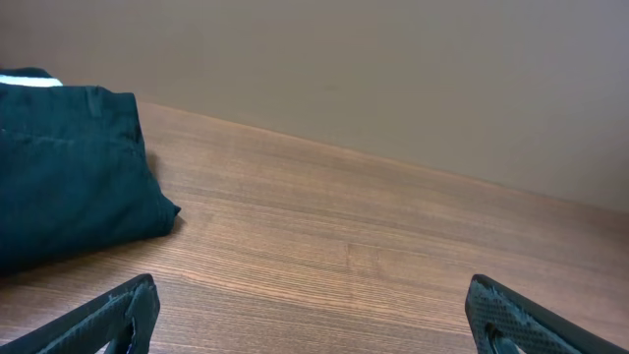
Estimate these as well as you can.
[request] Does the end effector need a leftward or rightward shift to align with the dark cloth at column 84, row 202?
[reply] left
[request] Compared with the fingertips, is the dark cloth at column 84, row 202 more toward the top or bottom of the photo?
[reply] top
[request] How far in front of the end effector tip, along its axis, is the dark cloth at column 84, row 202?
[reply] roughly 154 mm
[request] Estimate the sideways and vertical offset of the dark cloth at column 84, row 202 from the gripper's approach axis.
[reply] left: 190 mm, then down: 60 mm
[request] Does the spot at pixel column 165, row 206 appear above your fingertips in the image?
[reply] yes
